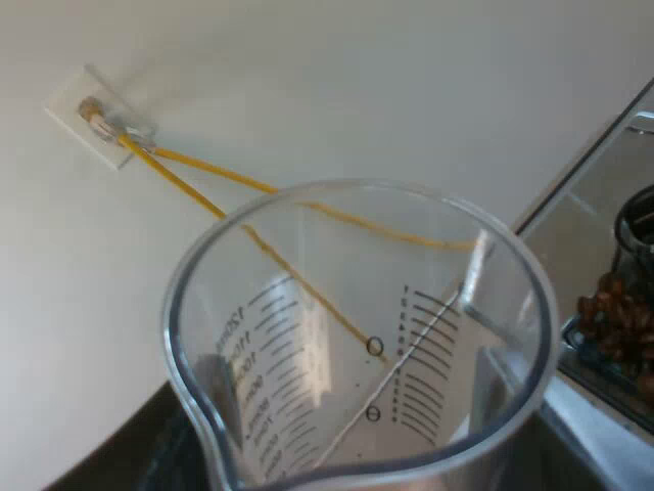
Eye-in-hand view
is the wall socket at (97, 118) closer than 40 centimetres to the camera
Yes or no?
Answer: No
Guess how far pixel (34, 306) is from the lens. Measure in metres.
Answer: I'd say 0.868 metres.
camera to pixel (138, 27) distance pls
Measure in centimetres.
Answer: Estimated at 76.5 centimetres.
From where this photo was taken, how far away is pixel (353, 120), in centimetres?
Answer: Estimated at 94.8 centimetres.
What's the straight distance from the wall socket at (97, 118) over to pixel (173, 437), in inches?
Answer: Roughly 30.0 inches in a straight line.
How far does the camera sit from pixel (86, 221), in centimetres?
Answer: Depth: 84.4 centimetres.
